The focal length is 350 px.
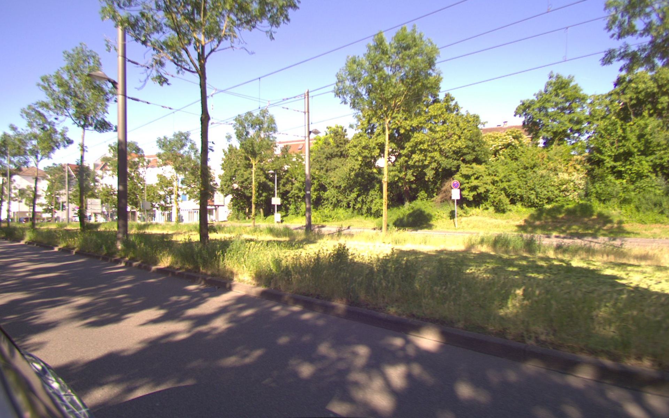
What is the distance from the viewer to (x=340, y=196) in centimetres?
3987

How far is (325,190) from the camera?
4113 cm

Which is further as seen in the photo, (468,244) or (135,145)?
(135,145)

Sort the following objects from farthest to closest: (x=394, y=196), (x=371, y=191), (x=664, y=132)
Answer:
(x=394, y=196) → (x=371, y=191) → (x=664, y=132)

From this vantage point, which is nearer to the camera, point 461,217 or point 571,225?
point 571,225

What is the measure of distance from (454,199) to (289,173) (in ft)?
75.3

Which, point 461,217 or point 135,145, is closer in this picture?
point 461,217

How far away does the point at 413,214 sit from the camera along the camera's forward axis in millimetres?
28374

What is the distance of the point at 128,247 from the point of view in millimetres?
12108

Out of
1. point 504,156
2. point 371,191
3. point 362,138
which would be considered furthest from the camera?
point 371,191

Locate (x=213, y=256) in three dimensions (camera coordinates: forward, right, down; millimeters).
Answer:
(8195, -2744, 1127)

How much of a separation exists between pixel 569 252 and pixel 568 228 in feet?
38.8

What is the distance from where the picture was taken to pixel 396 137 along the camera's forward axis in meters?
30.3

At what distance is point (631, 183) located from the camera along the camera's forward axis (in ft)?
69.6

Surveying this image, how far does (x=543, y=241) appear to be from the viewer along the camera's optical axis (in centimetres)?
1125

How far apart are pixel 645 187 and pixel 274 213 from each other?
35.7 m

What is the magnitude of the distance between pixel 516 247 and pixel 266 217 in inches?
1474

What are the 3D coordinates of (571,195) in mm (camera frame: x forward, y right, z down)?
(22376, 15578, -762)

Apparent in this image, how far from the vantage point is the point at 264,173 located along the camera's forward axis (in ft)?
139

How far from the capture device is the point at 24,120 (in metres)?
21.7

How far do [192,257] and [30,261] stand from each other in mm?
7738

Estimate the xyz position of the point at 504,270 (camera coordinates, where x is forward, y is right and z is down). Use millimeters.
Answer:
(7686, 3868, 1345)

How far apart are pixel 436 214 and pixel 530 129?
12284 mm
